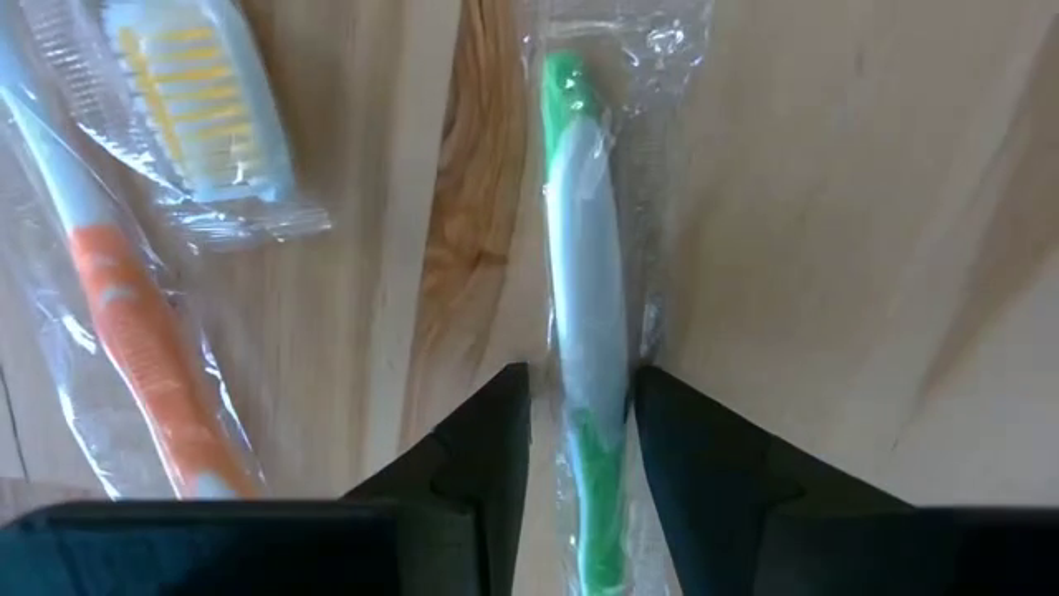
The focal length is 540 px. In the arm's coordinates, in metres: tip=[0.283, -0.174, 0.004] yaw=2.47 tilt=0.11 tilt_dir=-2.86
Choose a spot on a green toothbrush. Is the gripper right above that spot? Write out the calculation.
Green toothbrush: pixel (586, 346)
Spot straight below the gripper: (582, 395)
Offset right in the picture ≈ -0.001 m
Offset up in the picture ≈ 0.014 m
Picture right, in the arm's axes = (cos(yaw), sin(yaw)) = (cos(2.47), sin(2.47)) = (-0.783, 0.622)
Picture up, in the arm's axes = (-sin(yaw), cos(yaw)) = (-0.622, -0.783)
Move = offset right × picture right + offset up × picture up = -0.001 × (-0.783, 0.622) + 0.014 × (-0.622, -0.783) = (-0.008, -0.012) m
Goal = tip + move = (0.283, -0.174) + (-0.008, -0.012) = (0.275, -0.186) m
Distance to move = √((-0.008)² + (-0.012)²) = 0.014 m
Lined up (within 0.02 m)? 0.014 < 0.02, so yes
